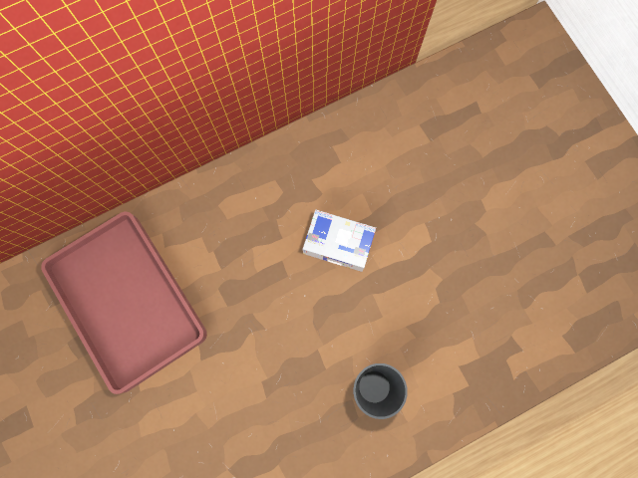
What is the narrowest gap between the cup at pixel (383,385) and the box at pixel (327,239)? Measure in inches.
5.9

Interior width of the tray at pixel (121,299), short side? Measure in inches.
6.1

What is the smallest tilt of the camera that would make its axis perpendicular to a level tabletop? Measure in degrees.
12

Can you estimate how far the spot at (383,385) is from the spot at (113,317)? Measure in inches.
17.6

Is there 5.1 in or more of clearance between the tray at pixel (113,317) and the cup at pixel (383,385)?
yes

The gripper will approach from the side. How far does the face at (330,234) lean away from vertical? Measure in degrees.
90

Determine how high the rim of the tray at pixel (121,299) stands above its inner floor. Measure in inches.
0.9

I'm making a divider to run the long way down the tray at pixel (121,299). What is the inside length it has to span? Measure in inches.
9.4

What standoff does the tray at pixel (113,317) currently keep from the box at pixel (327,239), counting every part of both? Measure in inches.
7.9

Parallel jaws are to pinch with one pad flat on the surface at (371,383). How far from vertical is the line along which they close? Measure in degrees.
0

